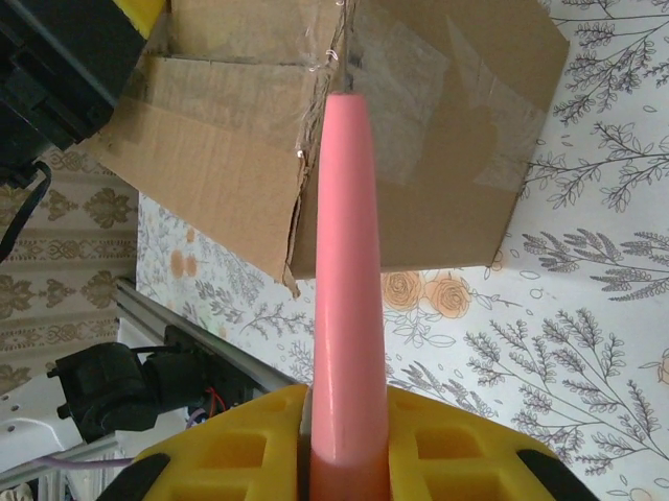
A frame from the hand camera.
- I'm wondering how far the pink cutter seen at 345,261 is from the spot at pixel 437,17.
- approx 11.0 centimetres
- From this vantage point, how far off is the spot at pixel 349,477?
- The depth is 6.2 centimetres.
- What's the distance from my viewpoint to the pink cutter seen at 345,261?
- 7.4 centimetres.
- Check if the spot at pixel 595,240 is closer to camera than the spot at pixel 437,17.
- No.
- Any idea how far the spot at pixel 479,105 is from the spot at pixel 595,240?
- approx 10.1 centimetres
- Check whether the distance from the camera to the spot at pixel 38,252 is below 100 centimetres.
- Yes.
